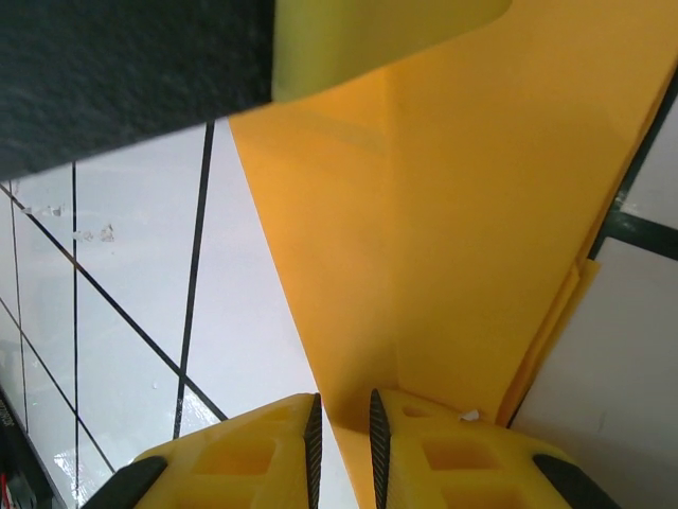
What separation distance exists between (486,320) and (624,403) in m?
0.024

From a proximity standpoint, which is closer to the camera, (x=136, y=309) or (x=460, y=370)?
(x=460, y=370)

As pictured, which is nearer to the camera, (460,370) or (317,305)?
(460,370)

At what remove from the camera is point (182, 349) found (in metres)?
0.150

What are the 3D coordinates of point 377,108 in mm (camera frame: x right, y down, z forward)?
(8, -30, 84)

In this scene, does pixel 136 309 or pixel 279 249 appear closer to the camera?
pixel 279 249

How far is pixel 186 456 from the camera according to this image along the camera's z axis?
0.208 ft

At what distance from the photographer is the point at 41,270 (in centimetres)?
24.4

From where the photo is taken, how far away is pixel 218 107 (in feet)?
0.105

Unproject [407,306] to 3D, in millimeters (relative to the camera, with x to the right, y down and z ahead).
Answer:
(14, 10, 86)

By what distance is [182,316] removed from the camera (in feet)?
0.480

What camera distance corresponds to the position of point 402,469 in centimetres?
5.9

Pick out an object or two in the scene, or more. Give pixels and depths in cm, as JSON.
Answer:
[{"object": "paper", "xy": [456, 212], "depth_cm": 7.6}]

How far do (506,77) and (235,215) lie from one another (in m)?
0.078

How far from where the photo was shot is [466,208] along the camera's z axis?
0.246 ft

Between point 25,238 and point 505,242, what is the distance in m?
0.286

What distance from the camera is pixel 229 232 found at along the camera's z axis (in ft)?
0.399

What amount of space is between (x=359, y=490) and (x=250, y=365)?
0.153 feet
